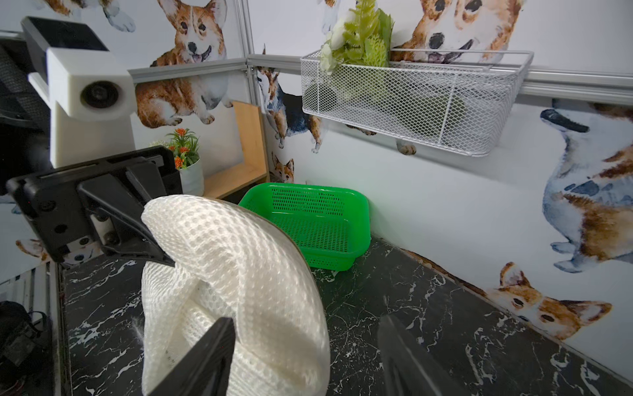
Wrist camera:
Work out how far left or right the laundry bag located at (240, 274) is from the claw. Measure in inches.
left 1.4

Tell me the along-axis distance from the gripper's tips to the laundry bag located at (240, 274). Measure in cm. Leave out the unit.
2.2

